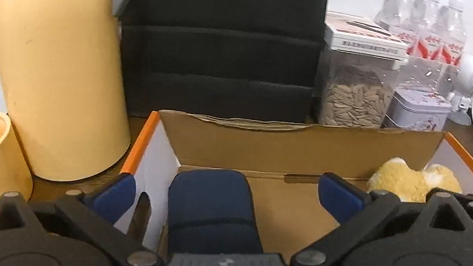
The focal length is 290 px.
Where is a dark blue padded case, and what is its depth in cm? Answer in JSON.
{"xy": [210, 205], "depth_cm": 22.0}
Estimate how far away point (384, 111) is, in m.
0.363
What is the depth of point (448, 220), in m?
0.071
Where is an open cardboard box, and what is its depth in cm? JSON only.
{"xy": [306, 143], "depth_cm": 27.3}
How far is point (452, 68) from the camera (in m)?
0.407
